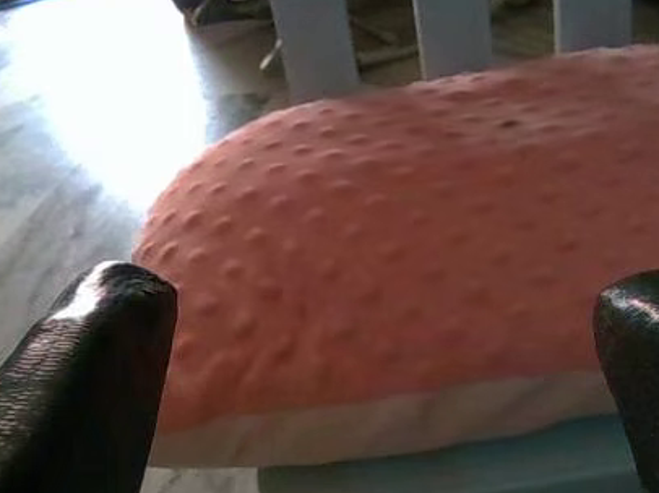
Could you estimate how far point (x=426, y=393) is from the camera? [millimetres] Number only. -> 222
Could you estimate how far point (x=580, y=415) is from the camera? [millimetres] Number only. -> 233
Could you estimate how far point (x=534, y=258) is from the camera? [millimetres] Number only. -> 242
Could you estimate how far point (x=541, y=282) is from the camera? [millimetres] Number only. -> 236
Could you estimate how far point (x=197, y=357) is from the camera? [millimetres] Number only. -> 235
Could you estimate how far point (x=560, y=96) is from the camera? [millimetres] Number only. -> 316
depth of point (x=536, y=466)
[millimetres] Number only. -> 241
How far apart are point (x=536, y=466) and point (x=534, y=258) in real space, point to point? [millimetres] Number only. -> 77
